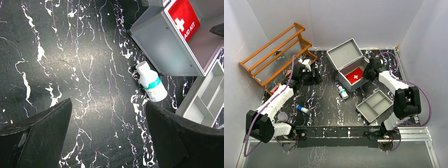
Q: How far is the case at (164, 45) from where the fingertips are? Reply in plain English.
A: The case at (164, 45) is located 20.1 cm from the end effector's fingertips.
